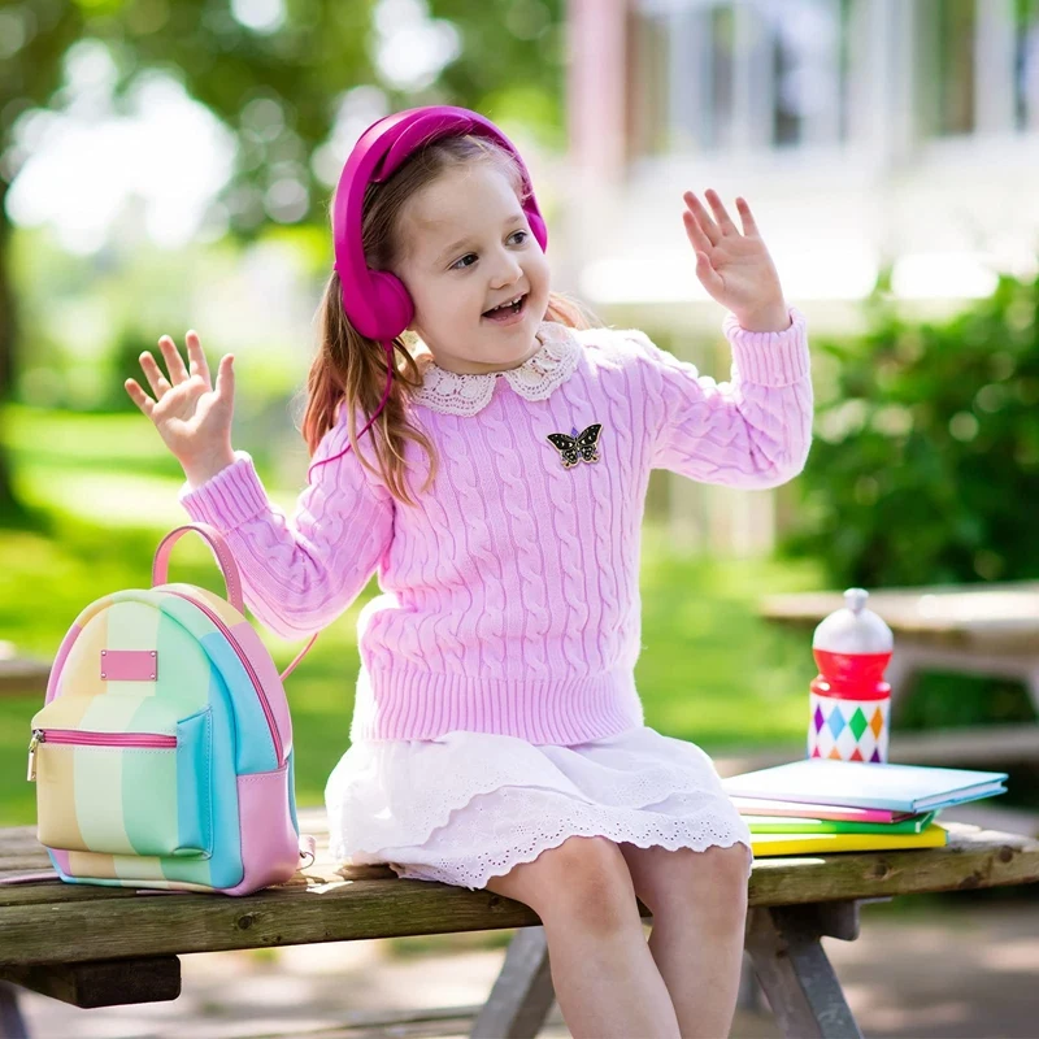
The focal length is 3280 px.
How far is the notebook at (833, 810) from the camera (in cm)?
536.2
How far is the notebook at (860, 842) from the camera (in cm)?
525.9
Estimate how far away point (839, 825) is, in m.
5.316
